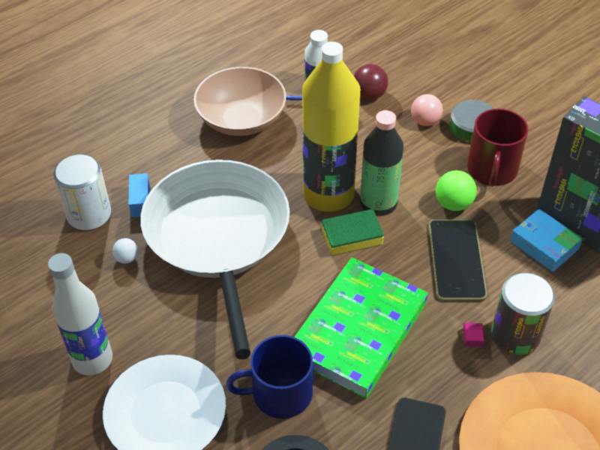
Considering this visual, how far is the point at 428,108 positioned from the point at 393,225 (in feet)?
0.808

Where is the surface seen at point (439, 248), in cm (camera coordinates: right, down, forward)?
(22.6, 3.8, 148.4)

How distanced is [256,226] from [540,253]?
0.459 metres

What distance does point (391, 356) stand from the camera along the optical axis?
1.351 metres

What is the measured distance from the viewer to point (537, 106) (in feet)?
5.610

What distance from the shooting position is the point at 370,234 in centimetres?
148.2

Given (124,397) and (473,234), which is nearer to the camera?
(124,397)

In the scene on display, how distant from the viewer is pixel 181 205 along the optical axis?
5.096 ft

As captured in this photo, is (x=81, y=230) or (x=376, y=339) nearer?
(x=376, y=339)

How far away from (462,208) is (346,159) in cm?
21.7

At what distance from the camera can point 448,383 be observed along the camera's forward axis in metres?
1.333

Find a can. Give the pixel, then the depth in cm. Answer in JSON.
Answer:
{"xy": [522, 313], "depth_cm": 128.3}

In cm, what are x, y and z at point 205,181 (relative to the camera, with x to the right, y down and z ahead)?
(-16.1, -7.4, 157.2)

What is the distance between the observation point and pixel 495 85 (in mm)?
1749

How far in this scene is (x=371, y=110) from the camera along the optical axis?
5.600ft

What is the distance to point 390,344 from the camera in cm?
134.4

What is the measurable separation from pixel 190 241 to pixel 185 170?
0.431 ft

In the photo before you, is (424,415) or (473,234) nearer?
(424,415)

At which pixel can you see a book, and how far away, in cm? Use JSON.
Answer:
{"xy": [360, 325], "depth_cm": 136.5}
